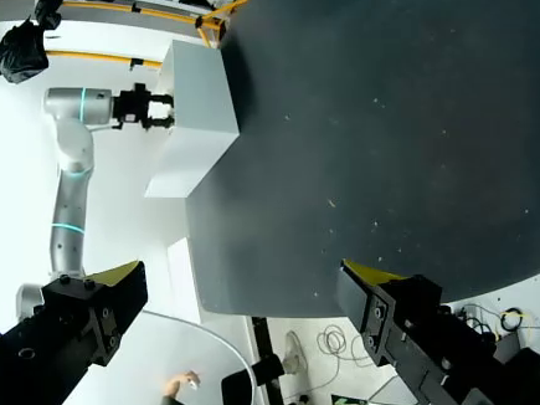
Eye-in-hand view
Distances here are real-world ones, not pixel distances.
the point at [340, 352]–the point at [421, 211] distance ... 124.9 centimetres
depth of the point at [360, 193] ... 30.9 centimetres
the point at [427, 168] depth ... 23.5 centimetres
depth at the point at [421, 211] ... 24.3 centimetres
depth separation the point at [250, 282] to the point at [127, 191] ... 97.7 centimetres
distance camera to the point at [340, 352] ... 119.1 centimetres
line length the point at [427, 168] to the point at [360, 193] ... 9.3 centimetres
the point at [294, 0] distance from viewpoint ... 37.1 centimetres
